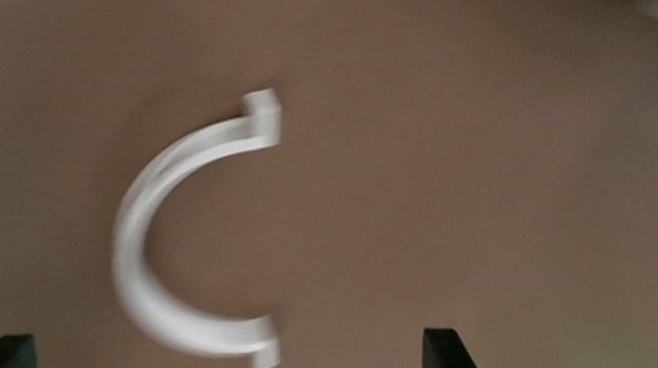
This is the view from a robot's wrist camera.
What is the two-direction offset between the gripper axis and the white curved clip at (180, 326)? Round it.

Left: 5 cm / down: 11 cm.

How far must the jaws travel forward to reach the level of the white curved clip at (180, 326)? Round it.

25 cm.

